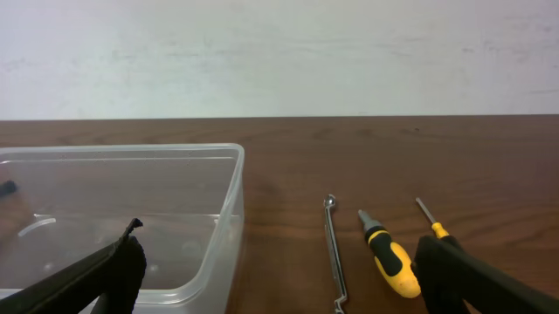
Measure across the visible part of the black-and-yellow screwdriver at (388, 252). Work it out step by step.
True size ≈ 2.7 cm
Endpoints: (375, 259), (401, 246)
Size in pixels = √((401 - 375)² + (259 - 246)²) = 29 px
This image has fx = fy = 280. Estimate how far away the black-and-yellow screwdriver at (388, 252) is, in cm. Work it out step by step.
Distance from the camera = focal length · true size / size in pixels = 280 · 2.7 / 29 = 26.1 cm
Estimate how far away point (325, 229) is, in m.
0.329
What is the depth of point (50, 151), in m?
0.324
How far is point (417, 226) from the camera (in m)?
0.325
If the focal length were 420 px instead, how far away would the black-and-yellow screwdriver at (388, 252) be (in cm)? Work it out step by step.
Distance from the camera = focal length · true size / size in pixels = 420 · 2.7 / 29 = 39.1 cm
